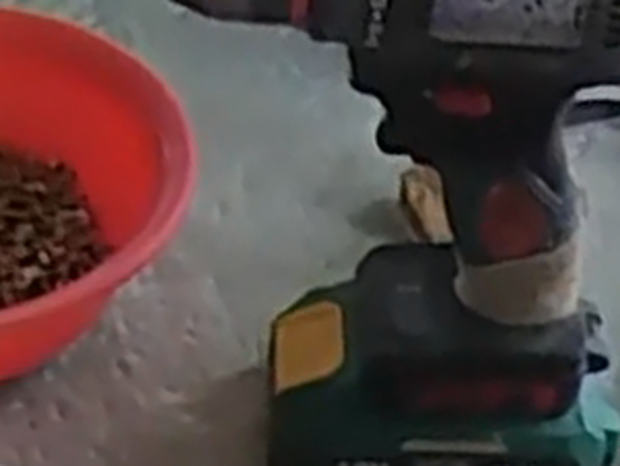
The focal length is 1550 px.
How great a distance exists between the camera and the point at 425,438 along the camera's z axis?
531 mm

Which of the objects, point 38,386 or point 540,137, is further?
point 38,386

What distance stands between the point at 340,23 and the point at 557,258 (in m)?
0.120

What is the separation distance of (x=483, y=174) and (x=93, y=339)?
0.189 m

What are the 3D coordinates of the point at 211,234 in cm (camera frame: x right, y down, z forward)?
(-4.1, 0.0, 64.5)

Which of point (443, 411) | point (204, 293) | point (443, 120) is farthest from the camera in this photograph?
point (204, 293)

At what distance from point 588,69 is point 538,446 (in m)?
0.145

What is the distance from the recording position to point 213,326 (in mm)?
609

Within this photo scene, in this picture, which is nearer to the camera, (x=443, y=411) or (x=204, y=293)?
(x=443, y=411)

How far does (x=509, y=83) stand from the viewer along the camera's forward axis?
1.484 ft

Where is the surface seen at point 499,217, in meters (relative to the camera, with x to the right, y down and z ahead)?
(0.060, -0.005, 0.495)

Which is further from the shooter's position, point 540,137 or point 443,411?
point 443,411

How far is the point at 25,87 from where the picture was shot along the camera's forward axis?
0.625 meters

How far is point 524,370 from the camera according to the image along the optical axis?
1.703 feet

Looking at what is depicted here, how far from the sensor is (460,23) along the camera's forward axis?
17.00 inches

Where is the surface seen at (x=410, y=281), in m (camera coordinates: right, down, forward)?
(0.035, 0.017, 0.539)

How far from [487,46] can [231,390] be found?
0.201m

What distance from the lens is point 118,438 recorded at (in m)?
0.562

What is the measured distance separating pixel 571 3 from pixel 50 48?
0.262 m

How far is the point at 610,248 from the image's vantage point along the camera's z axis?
64.4 cm

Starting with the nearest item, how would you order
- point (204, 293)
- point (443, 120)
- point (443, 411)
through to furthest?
point (443, 120)
point (443, 411)
point (204, 293)

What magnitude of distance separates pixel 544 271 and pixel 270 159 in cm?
18.9

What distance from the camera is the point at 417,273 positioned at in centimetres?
54.4
